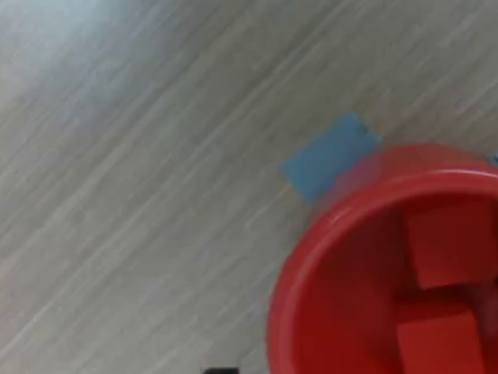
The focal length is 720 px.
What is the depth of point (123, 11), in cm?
24.7
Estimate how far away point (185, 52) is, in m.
0.249
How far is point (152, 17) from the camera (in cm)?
24.7
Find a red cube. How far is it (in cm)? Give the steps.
Pixel: (436, 330)
Edge pixels: (401, 351), (479, 339)
Size in pixels = √((479 - 401)² + (351 - 339)²) = 79 px
Physical size ≈ 2.5 cm
Depth = focal length · physical size / size in pixels = 720 · 2.5 / 79 = 22.8 cm
